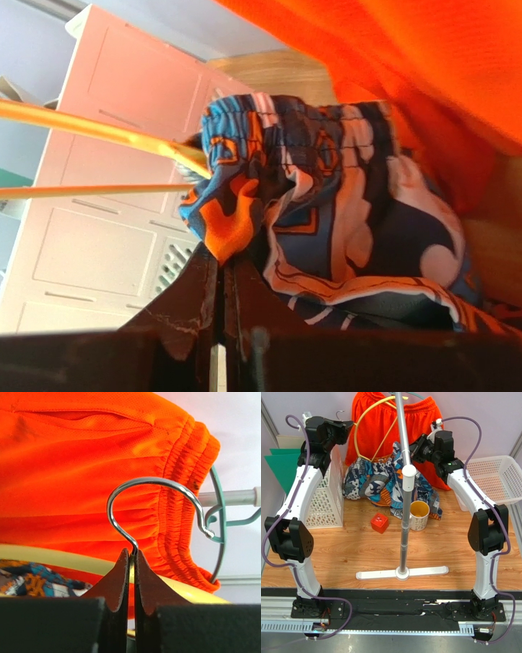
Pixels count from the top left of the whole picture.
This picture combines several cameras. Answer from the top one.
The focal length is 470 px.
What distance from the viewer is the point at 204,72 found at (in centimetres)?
45.9

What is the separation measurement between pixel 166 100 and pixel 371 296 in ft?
1.057

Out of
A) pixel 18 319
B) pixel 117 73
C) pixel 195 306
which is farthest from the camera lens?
pixel 117 73

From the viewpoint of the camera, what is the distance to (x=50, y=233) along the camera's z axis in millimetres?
374

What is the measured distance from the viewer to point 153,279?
0.441 metres

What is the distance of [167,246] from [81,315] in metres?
0.100

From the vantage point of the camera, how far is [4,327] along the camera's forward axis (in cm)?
35.6

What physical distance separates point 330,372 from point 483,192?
15.27 inches

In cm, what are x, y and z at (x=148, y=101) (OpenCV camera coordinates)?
(-10.5, -8.7, 42.2)

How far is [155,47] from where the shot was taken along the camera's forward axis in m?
0.423

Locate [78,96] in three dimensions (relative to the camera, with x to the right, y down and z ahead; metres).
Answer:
(-0.154, -0.083, 0.381)

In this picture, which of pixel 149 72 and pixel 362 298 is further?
pixel 149 72

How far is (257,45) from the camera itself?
63.9cm

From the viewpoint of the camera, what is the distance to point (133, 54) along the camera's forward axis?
1.345 feet

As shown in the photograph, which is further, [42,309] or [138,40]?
[138,40]

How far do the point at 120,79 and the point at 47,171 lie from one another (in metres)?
0.103

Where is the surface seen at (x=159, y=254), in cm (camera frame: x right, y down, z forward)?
(-9.8, 5.6, 44.2)

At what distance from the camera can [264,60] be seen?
25.54 inches

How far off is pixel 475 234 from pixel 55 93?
59.3 centimetres

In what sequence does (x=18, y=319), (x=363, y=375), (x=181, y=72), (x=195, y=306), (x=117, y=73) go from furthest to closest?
(x=181, y=72) > (x=117, y=73) > (x=18, y=319) > (x=195, y=306) > (x=363, y=375)

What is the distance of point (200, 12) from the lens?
0.573 meters

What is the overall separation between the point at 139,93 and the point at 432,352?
41.5cm

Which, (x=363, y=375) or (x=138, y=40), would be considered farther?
(x=138, y=40)
